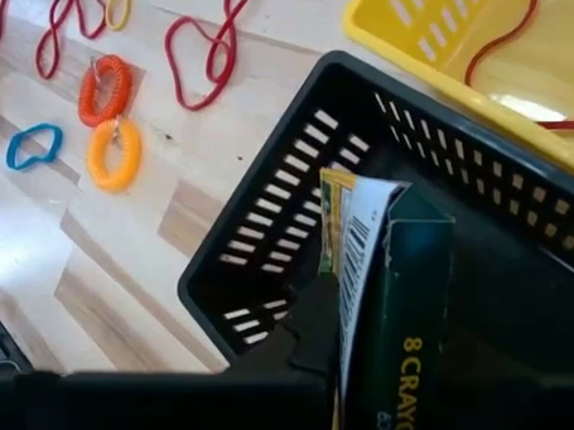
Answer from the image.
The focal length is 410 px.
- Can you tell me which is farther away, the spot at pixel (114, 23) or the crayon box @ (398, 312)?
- The spot at pixel (114, 23).
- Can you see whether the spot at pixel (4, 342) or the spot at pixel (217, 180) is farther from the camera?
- The spot at pixel (4, 342).
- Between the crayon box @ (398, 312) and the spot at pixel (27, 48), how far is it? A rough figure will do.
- About 0.45 m.
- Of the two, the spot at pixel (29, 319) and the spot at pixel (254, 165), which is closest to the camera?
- The spot at pixel (254, 165).
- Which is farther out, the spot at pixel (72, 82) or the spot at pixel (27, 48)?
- The spot at pixel (27, 48).
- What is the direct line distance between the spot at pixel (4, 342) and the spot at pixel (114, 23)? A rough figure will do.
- About 0.26 m.
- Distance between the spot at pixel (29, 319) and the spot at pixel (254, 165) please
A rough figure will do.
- About 0.27 m.
